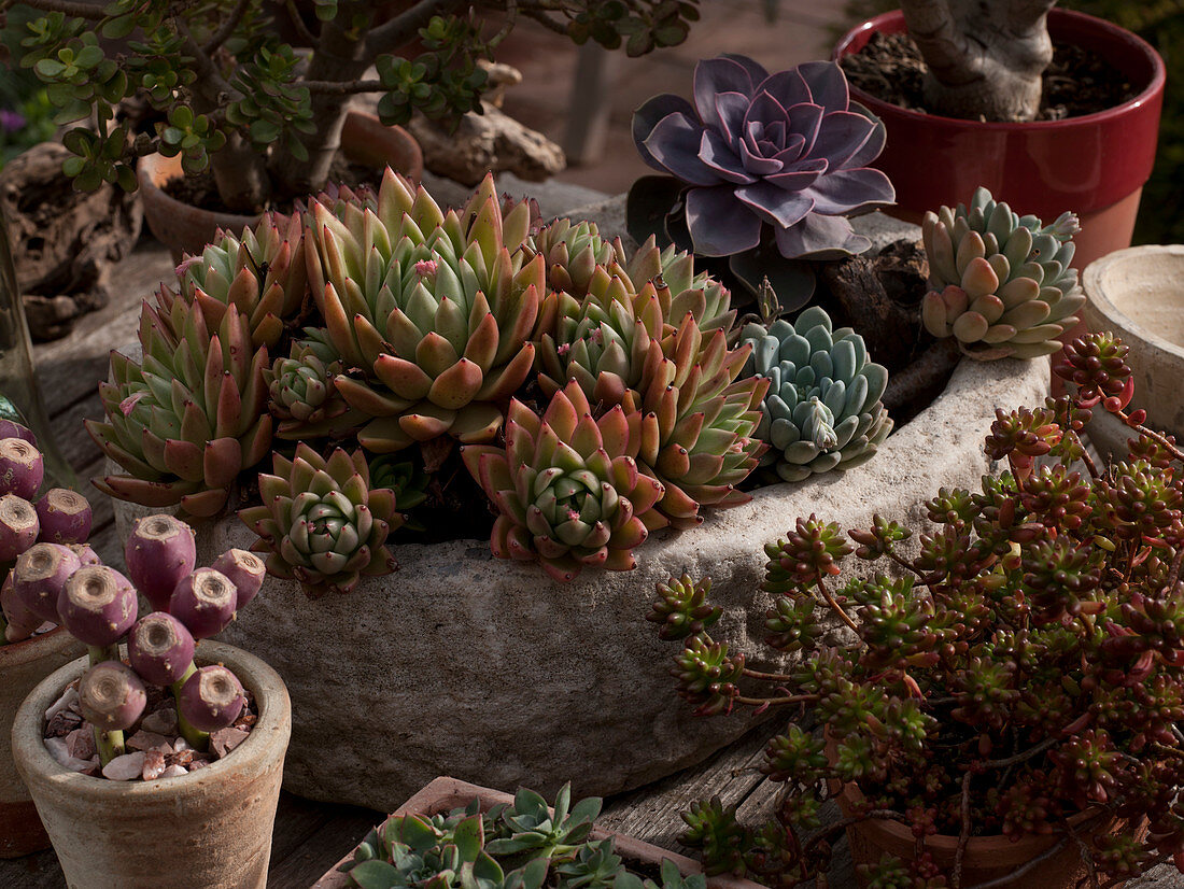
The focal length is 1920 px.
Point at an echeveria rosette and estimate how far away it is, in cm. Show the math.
Position in the image: (426, 310)
Opposite edges: (389, 170), (457, 438)
Span in the image = √((457 - 389)² + (438 - 170)²) = 276 px
True span ≈ 13.7 cm
Depth = focal length × true span / span in the image = 1920 × 13.7 / 276 = 95.3 cm
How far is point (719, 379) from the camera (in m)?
0.966
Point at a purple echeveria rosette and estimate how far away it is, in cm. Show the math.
Position in the image: (766, 156)
Opposite edges: (634, 114), (894, 199)
Span in the image = √((894 - 634)² + (199 - 114)²) = 274 px
True span ≈ 15.6 cm
Depth = focal length × true span / span in the image = 1920 × 15.6 / 274 = 109.3 cm
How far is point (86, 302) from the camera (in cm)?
140.7
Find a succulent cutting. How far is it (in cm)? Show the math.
Position in the image: (999, 279)
Opposite edges: (930, 212), (1060, 343)
Span in the image = √((1060 - 930)² + (343 - 212)²) = 185 px
True span ≈ 10.2 cm
Depth = focal length × true span / span in the image = 1920 × 10.2 / 185 = 105.9 cm
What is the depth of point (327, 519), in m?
0.910
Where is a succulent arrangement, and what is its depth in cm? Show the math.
Position in the image: (449, 383)
Opposite edges: (106, 383), (881, 390)
Span in the image = √((881 - 106)² + (390 - 383)²) = 775 px
True span ≈ 38.5 cm
Depth = focal length × true span / span in the image = 1920 × 38.5 / 775 = 95.4 cm
